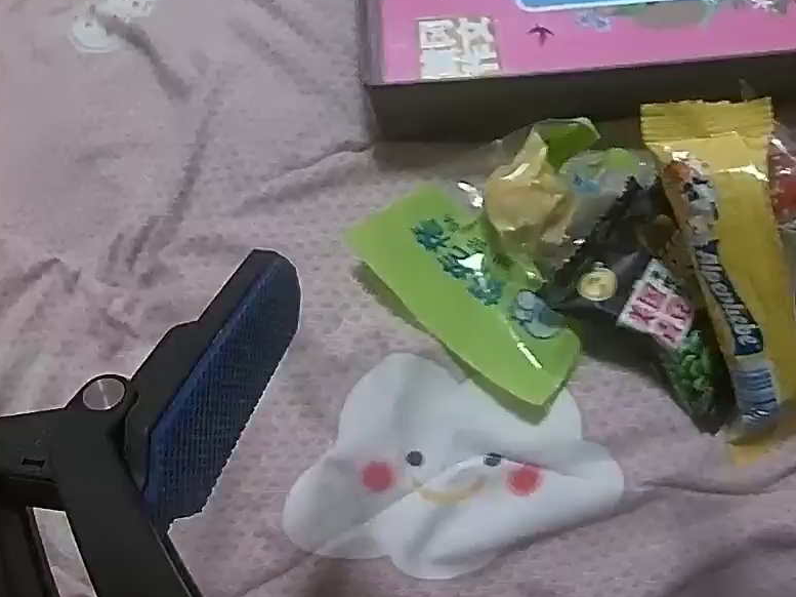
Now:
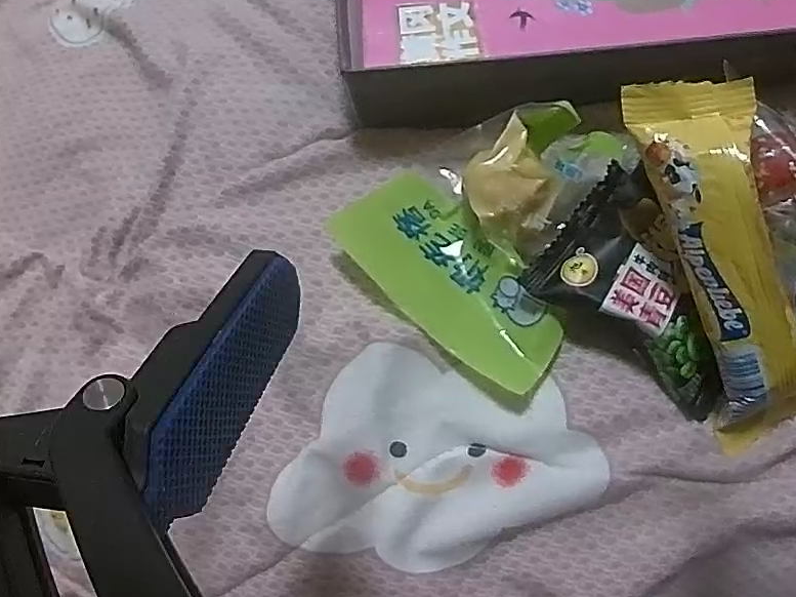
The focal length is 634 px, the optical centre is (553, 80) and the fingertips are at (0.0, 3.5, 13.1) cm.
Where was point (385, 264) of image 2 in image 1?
[405, 275]
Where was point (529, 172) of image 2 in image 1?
[548, 187]
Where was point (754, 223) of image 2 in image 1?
[770, 240]
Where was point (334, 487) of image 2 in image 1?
[350, 494]
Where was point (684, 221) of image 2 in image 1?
[701, 238]
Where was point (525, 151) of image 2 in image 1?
[544, 166]
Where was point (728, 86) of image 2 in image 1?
[746, 106]
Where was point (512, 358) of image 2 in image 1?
[529, 370]
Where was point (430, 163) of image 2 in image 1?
[450, 177]
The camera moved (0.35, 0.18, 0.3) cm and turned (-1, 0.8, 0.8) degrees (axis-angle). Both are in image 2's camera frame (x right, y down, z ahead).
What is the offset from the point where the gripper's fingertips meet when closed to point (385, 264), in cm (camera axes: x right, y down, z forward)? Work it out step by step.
Match in image 1: (405, 275)
Lens distortion: small
With the camera's turn undone = (405, 275) rotated by (1, -0.8, -0.8) degrees = (399, 266)
Shift in x = 399 − 385 = 14 px
Pixels from centre = 399 − 553 = -154 px
Depth = (focal length × move right − pixels from centre × move ahead) / shift = (634 × 0.35 − (-154) × 0.3) / 14 = (221.9 − (-46.2)) / 14 = 268.1 / 14 = 19.2 cm
Right of the camera ≈ -5.3 cm
Down from the camera ≈ 5.8 cm
Offset = (right, down, depth) − fingertips = (-5.3, 5.8, 19.2) − (0.0, 3.5, 13.1) = (-5.3, 2.3, 6.1) cm
Would closing now pinch that exact spot? no
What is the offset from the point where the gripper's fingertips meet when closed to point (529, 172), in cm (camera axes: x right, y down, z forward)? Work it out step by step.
Match in image 1: (548, 187)
Lens distortion: small
With the camera's turn undone = (548, 187) rotated by (1, -0.8, -0.8) degrees = (541, 176)
Shift in x = 541 − 529 = 12 px
Pixels from centre = 541 − 553 = -12 px
Depth = (focal length × move right − pixels from centre × move ahead) / shift = (634 × 0.35 − (-12) × 0.3) / 12 = (221.9 − (-3.6)) / 12 = 225.5 / 12 = 18.8 cm
Right of the camera = (x − centre x) × depth / focal length = (529 − 553) × 18.8 / 634 = -0.7 cm
Down from the camera = (y − centre y) × depth / focal length = (172 − 80) × 18.8 / 634 = 2.7 cm
Offset = (right, down, depth) − fingertips = (-0.7, 2.7, 18.8) − (0.0, 3.5, 13.1) = (-0.7, -0.8, 5.7) cm
Would closing now pinch that exact spot? no
